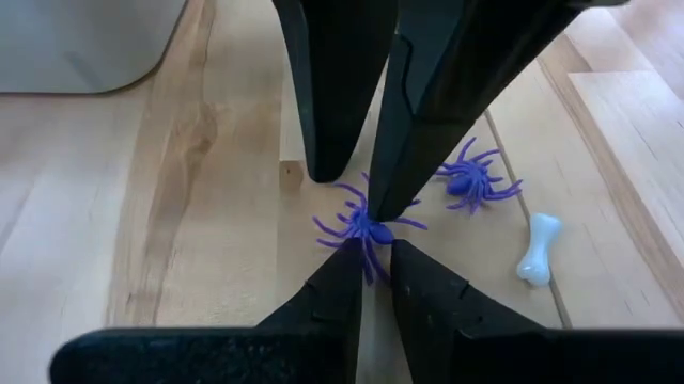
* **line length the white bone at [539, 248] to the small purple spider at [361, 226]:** 5.7 centimetres.
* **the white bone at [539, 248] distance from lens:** 11.0 centimetres.
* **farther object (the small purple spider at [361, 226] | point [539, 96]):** Point [539, 96].
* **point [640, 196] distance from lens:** 12.4 centimetres.
